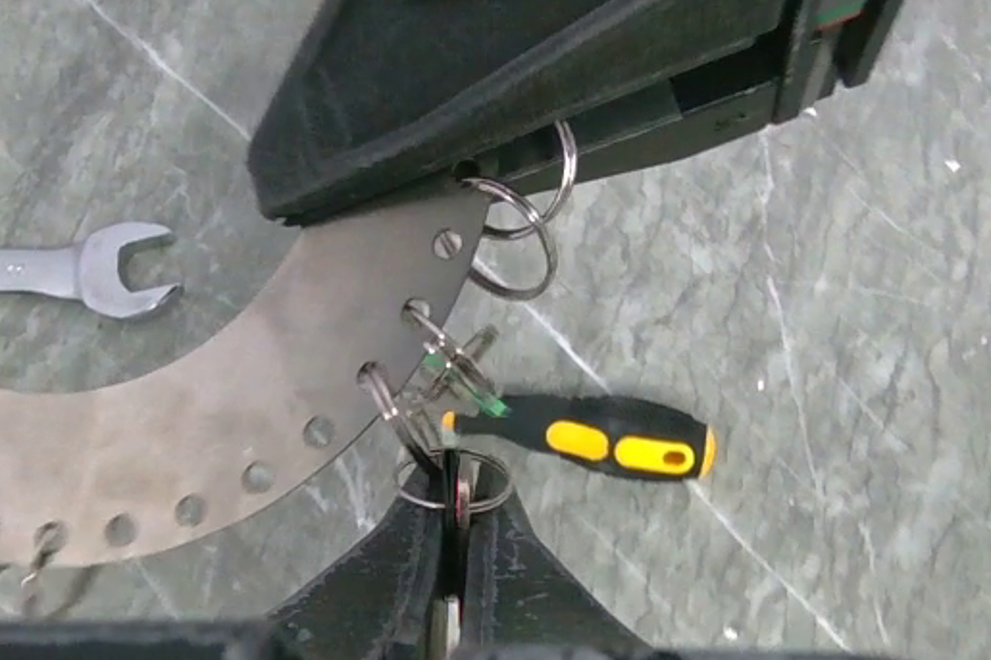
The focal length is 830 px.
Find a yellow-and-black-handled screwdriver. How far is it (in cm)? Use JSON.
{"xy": [634, 439], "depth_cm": 30.5}
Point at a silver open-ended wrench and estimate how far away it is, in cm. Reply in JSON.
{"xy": [72, 272], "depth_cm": 34.6}
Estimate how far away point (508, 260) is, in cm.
35.2
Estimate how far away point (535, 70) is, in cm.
10.7
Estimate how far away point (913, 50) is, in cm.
37.5
